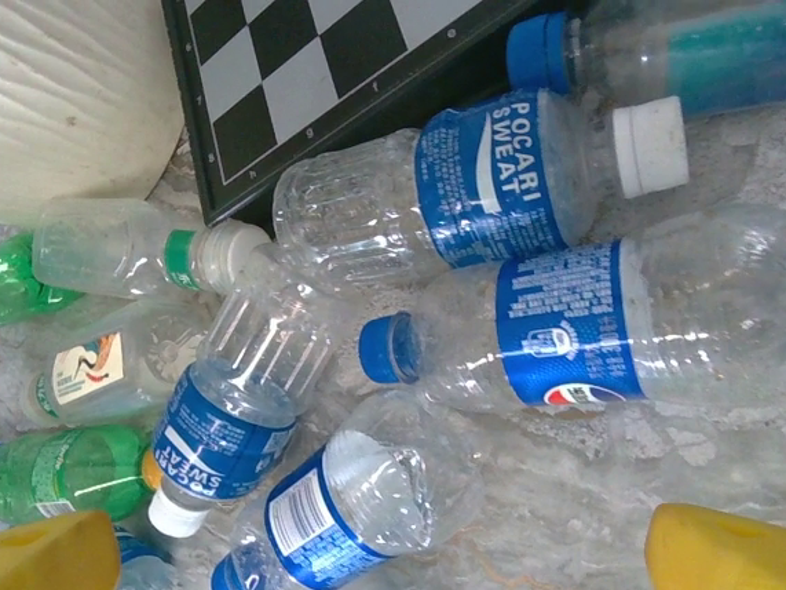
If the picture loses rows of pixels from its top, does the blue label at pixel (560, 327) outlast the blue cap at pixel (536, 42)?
yes
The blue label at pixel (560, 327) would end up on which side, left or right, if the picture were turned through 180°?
left
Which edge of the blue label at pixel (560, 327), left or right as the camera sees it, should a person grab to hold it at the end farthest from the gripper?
right
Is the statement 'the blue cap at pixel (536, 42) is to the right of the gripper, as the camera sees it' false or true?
true
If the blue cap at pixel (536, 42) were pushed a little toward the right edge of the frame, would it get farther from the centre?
yes
